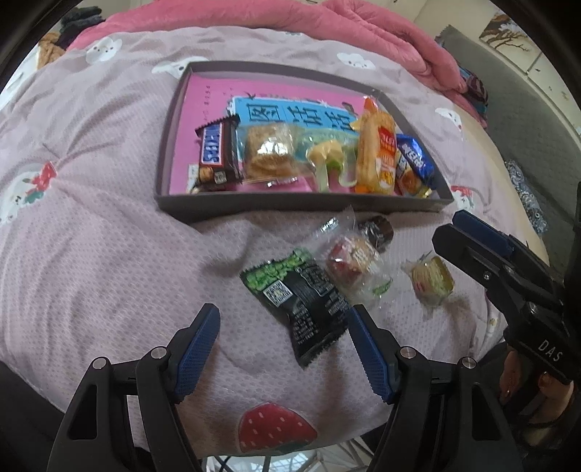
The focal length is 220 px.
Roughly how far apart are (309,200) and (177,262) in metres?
0.101

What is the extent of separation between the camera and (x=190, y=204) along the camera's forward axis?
0.431ft

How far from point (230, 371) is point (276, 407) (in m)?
0.040

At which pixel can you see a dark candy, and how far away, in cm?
(380, 228), 17.6 cm

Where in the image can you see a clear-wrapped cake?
(268, 153)

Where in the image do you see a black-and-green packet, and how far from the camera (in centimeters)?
[301, 301], 13.2 centimeters

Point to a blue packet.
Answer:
(416,155)

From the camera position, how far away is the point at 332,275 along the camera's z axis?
5.90 inches

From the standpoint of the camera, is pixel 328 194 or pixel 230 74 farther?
pixel 230 74

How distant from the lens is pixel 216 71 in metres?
0.218

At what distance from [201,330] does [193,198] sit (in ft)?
0.263

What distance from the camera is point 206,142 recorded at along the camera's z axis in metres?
0.157

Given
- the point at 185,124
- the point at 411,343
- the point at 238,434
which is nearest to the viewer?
the point at 238,434

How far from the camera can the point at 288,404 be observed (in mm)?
122

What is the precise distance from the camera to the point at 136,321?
0.114 metres

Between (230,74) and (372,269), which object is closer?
(372,269)

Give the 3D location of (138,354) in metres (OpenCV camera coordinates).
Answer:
(-0.094, 0.067, 0.108)

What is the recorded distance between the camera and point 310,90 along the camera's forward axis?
0.265m

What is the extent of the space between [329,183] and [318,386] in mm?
157

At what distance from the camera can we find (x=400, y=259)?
189mm

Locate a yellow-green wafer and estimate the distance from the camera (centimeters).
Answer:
(431,281), 16.4 centimeters

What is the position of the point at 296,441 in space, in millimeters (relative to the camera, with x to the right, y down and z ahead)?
(7, 137, 116)

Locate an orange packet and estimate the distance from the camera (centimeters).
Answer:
(377, 153), 16.8 centimeters
